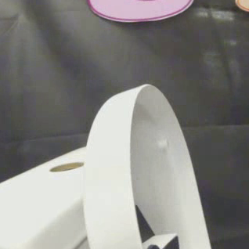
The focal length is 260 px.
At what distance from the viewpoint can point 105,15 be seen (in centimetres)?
59.6

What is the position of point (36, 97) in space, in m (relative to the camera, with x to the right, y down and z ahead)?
(-0.210, -0.083, 0.592)

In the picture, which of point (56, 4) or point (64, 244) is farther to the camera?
point (56, 4)

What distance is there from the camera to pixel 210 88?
610 millimetres

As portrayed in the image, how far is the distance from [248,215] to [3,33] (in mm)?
884

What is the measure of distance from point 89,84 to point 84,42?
0.13m

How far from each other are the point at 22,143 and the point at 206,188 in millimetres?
480

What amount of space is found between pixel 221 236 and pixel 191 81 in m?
0.50

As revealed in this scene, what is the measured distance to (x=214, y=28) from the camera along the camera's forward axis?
1.950 feet

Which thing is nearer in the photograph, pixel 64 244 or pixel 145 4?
pixel 64 244

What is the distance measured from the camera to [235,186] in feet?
2.02

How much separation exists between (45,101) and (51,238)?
49.1cm

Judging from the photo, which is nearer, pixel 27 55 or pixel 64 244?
pixel 64 244

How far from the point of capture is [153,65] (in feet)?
1.99

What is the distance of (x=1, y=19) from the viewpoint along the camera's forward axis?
576 mm

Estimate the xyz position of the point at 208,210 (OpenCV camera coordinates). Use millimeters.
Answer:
(222, 256, 616)

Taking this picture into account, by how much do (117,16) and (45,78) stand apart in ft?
0.79

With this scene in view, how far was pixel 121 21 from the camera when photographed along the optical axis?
598mm

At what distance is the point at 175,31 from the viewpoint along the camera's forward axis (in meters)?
0.60

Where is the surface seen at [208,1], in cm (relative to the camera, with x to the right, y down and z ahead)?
(19.3, -38.7, 57.8)

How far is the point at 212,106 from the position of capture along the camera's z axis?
2.006 feet
